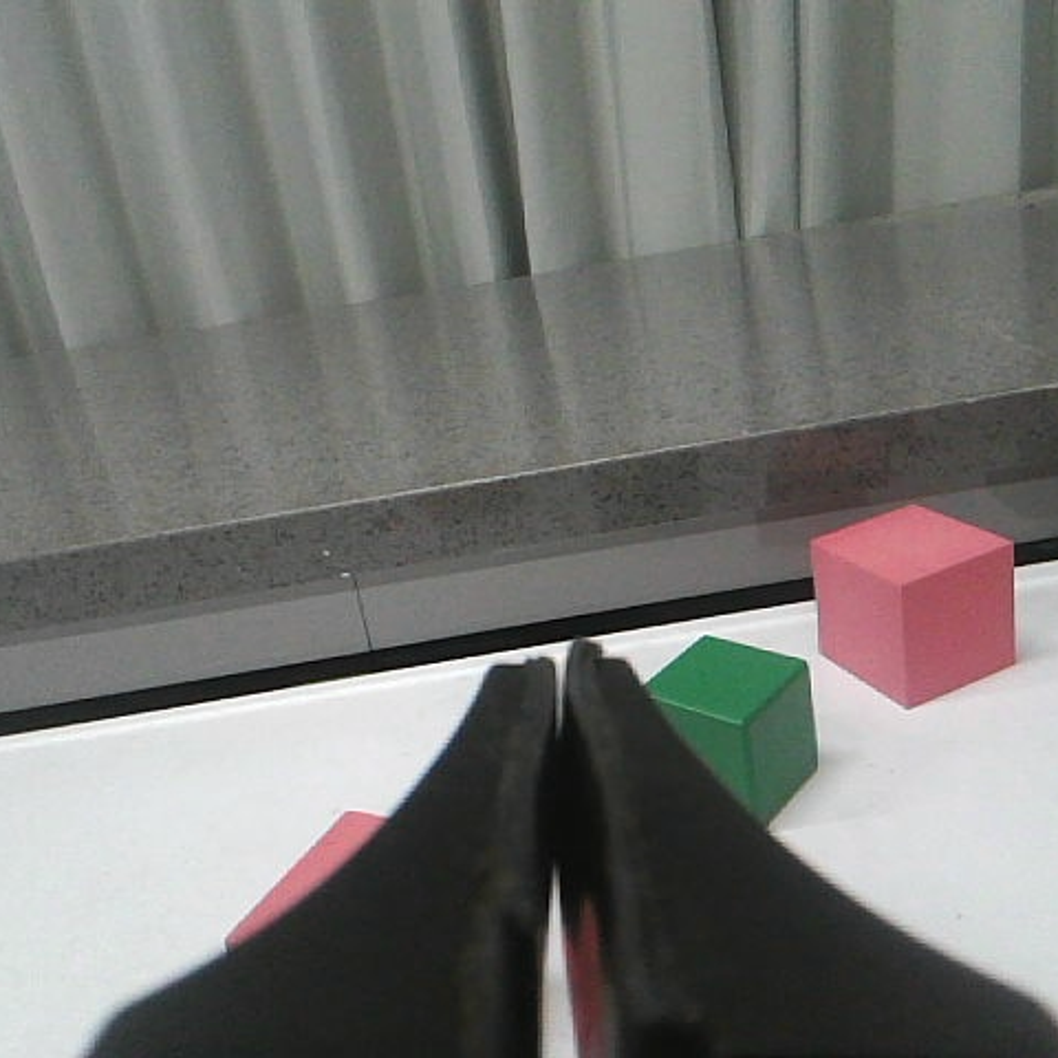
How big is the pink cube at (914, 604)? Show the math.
Real size ≈ 8.2 cm
Opposite edges: (819, 614), (1012, 595)
Size in pixels = √((1012 - 819)² + (614 - 595)²) = 194 px
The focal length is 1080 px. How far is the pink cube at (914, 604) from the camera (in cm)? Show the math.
Depth = focal length · real size / size in pixels = 1080 · 8.2 / 194 = 45.6 cm
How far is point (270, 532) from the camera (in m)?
0.536
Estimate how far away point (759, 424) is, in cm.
54.1
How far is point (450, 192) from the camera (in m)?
1.100
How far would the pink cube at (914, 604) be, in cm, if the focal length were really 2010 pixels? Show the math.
Depth = focal length · real size / size in pixels = 2010 · 8.2 / 194 = 85.0 cm
